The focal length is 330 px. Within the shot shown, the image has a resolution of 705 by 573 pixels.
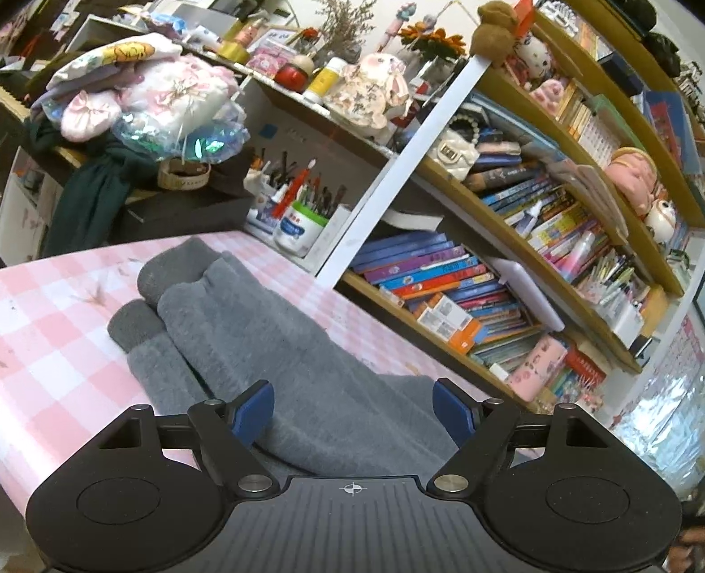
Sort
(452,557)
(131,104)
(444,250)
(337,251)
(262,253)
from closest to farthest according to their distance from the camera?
1. (452,557)
2. (131,104)
3. (262,253)
4. (337,251)
5. (444,250)

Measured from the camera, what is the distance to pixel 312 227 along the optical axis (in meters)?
0.703

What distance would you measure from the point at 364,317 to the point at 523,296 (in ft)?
1.283

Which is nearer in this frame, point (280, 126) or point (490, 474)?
point (490, 474)

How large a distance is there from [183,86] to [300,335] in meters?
0.410

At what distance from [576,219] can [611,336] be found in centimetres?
32.8

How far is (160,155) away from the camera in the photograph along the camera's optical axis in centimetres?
36.2

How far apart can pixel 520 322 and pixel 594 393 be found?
1.239ft

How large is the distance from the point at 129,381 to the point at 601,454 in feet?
0.679

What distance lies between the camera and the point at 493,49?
53.0 centimetres

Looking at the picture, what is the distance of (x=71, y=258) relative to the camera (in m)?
0.193

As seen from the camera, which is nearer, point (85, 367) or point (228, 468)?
point (228, 468)

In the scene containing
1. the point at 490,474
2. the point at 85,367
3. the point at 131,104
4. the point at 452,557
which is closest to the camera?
the point at 452,557

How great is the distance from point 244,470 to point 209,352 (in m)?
0.116

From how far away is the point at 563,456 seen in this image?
0.191ft

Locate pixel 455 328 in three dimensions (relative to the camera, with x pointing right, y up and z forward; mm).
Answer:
(225, -91, 706)

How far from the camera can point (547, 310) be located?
2.151 ft

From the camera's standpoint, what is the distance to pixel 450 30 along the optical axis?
750 millimetres

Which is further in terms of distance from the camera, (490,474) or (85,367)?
(85,367)

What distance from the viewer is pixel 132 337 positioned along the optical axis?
0.524 ft

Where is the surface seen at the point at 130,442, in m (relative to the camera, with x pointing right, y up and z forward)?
(-0.063, -0.043, 0.072)

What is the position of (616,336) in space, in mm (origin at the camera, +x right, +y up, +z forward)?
(708, -121, 687)

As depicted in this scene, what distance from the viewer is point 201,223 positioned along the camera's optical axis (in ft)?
1.542
